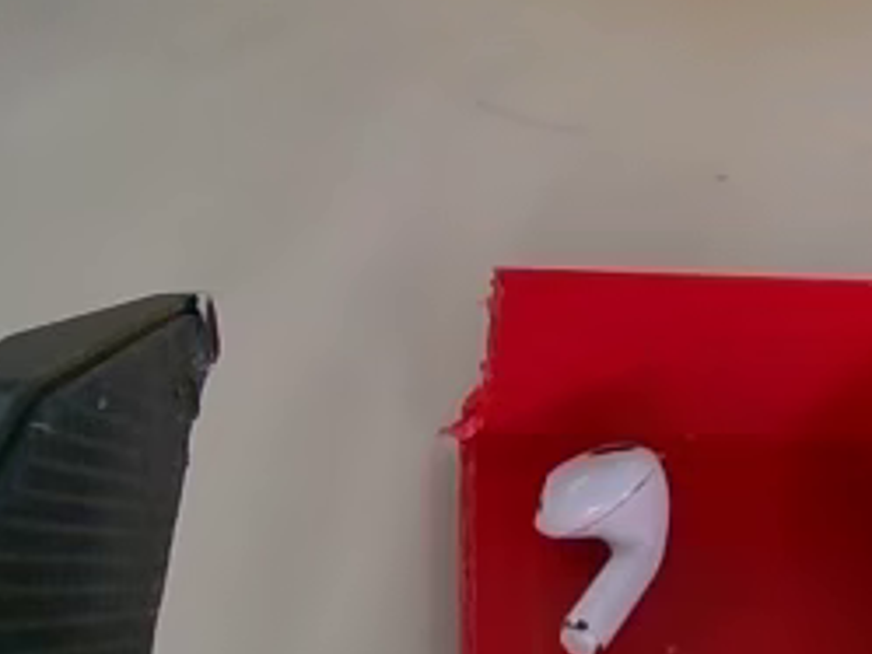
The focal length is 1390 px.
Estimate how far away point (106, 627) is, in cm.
8.1
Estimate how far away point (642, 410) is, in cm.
21.3
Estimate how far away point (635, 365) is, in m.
0.207
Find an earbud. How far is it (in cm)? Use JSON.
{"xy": [600, 494], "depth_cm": 19.2}
